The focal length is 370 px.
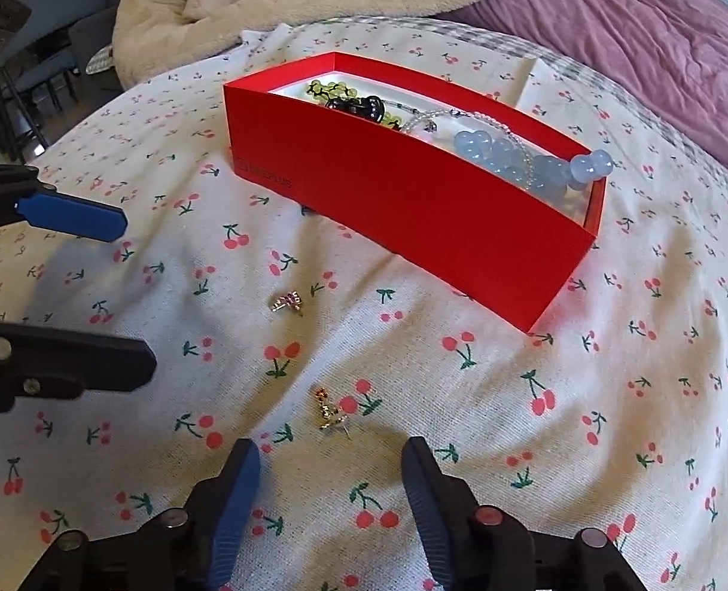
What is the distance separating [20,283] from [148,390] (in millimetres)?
137

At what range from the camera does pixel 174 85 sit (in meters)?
0.376

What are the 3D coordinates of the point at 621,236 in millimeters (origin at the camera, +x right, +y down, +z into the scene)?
(164, -44, 193)

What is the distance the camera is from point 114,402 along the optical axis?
114mm

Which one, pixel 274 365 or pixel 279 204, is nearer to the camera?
pixel 274 365

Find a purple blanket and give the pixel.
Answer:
(658, 70)

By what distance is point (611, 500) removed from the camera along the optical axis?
3.70 inches

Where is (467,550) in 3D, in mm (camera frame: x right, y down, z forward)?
(23, 52, 61)

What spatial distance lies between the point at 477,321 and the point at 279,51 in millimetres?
431

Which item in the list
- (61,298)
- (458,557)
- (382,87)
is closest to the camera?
(458,557)

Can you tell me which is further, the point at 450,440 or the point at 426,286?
the point at 426,286

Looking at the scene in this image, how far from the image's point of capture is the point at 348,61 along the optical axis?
207 mm

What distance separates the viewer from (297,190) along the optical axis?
0.588 ft

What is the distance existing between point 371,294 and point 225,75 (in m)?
0.422

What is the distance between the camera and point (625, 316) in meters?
0.157

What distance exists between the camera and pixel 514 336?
0.142m

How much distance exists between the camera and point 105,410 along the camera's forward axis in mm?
111

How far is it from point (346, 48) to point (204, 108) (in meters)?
0.176
